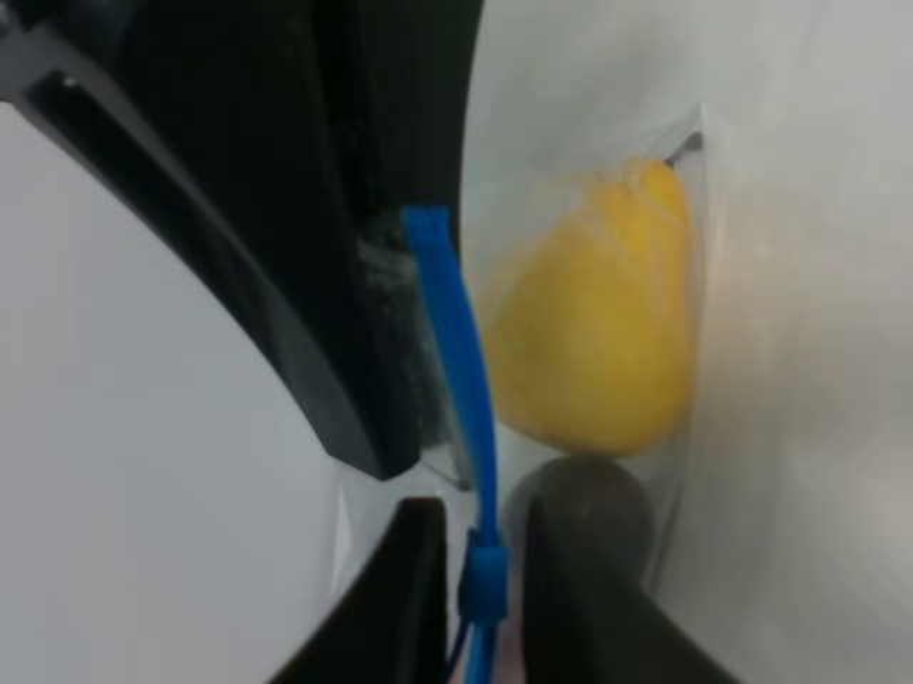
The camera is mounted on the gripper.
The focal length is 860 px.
Input: Width across the yellow fruit, please. No need to be exact.
Output: Close to 5 centimetres.
Input: What depth would a depth sensor at the camera report for the zip strip? No need to be exact.
Output: About 11 centimetres.
Input: In this picture, how far from the camera is the blue slider? No need to be exact.
Output: Maybe 12 centimetres.
Input: Checking: how far is the yellow fruit from my camera right now? No need to be exact.
Output: It's about 21 centimetres away.
